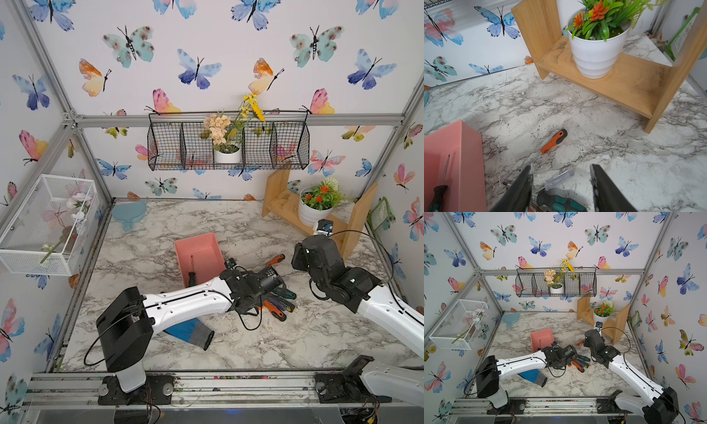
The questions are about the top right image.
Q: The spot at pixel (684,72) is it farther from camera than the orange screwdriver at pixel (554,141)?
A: No
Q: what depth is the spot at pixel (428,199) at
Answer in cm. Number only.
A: 28.0
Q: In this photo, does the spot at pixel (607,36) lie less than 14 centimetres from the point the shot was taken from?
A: No
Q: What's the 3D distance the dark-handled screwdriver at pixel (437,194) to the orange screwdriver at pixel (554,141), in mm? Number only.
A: 314
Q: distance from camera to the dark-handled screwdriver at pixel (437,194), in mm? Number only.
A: 279
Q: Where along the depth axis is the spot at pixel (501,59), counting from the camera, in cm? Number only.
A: 49.1
